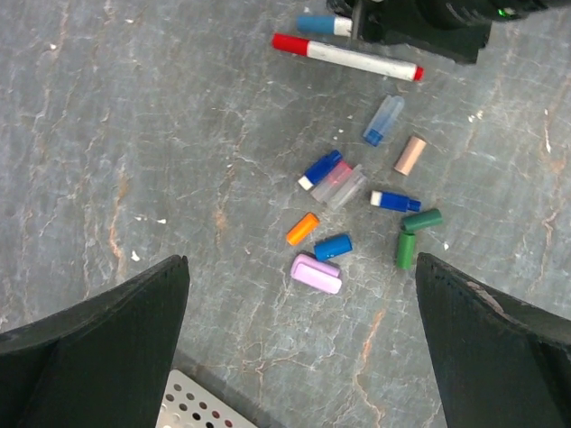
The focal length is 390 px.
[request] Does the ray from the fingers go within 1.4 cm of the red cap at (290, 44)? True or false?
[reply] false
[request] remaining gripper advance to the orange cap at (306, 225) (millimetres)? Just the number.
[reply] 125
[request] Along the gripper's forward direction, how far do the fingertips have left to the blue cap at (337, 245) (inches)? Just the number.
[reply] 4.3
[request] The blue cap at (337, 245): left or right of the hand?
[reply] right
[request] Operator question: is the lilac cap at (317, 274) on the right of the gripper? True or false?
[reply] true
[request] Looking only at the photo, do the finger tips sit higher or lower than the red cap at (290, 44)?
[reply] lower
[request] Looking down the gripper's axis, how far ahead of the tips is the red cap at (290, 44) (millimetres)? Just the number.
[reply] 223
